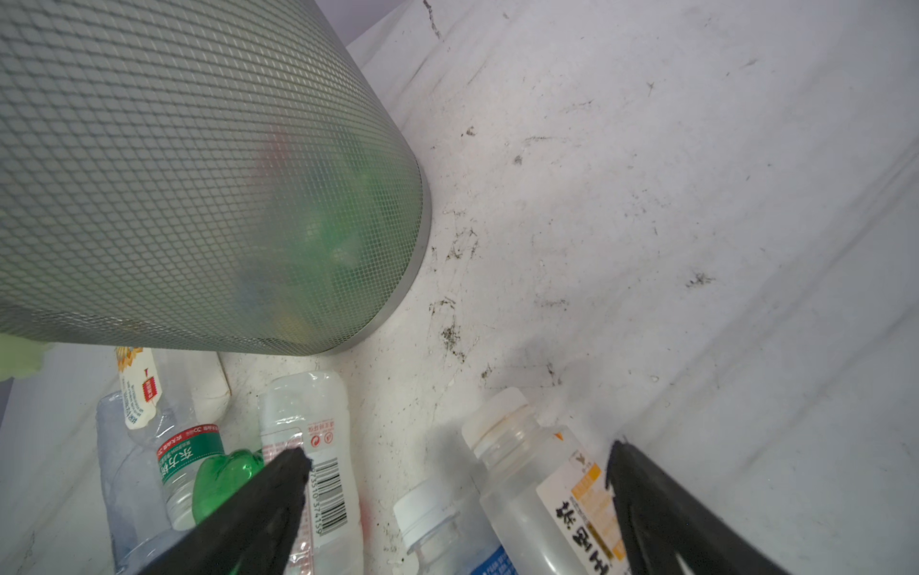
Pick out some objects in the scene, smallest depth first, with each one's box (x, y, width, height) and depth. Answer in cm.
1. metal mesh trash bin: [0, 0, 430, 355]; 12.3 cm
2. clear plastic bottle: [462, 388, 166, 187]; 13.6 cm
3. clear plastic bottle: [259, 371, 104, 204]; 20.5 cm
4. clear plastic bottle: [96, 391, 88, 184]; 24.3 cm
5. clear plastic bottle: [116, 347, 108, 183]; 26.2 cm

